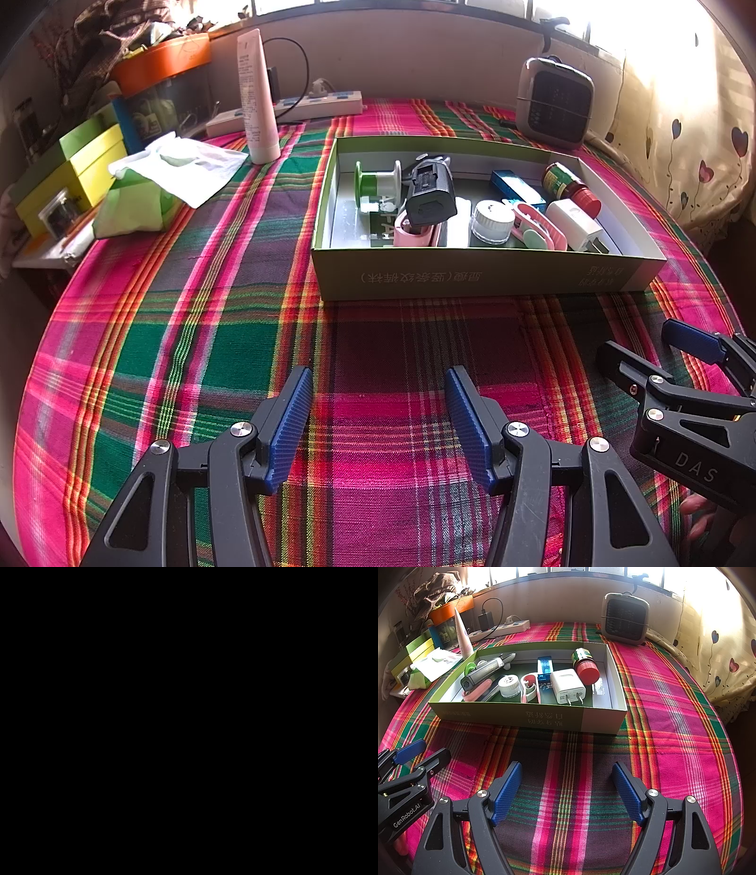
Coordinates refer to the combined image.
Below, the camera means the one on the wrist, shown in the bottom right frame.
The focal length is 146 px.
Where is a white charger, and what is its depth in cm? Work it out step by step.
Location: (568, 686)
Edges: (553, 691), (581, 681)
Span in pixels = √((581 − 553)² + (691 − 681)²) = 30 px
True span ≈ 3.3 cm
Distance from the camera = focal length × true span / span in pixels = 146 × 3.3 / 30 = 16.1 cm
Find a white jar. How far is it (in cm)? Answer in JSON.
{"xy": [509, 685], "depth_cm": 16.0}
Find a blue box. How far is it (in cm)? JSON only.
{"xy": [545, 666], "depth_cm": 18.8}
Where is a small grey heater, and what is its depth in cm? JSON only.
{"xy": [625, 618], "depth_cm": 25.3}
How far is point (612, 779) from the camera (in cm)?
11.4
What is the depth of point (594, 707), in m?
0.11
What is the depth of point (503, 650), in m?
0.22
